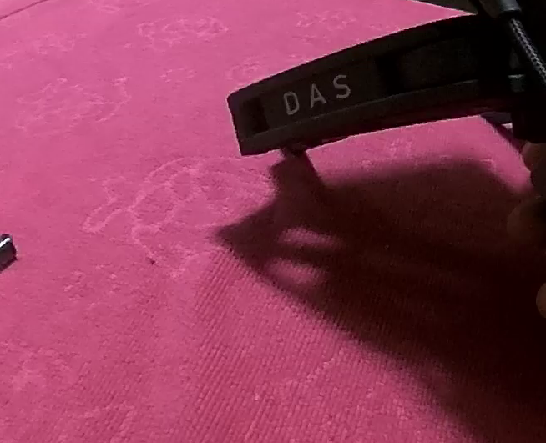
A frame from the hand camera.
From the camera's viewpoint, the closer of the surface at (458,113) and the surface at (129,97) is the surface at (458,113).
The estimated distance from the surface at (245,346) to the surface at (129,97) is 6.4 inches.
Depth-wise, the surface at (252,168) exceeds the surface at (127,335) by 2.5 inches.
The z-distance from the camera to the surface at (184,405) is 4.8 inches.
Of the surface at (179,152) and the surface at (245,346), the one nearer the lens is the surface at (245,346).
